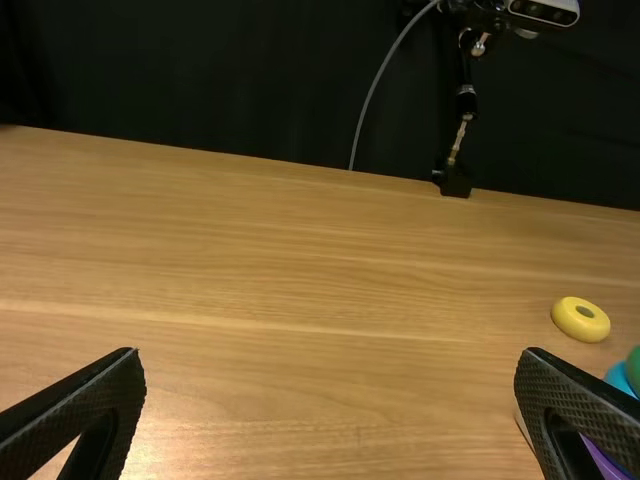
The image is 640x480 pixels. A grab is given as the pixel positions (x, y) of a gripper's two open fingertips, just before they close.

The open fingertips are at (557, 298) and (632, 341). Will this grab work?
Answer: No

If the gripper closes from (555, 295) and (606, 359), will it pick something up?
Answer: Yes

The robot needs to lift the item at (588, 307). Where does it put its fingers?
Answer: [[541, 303], [616, 347]]

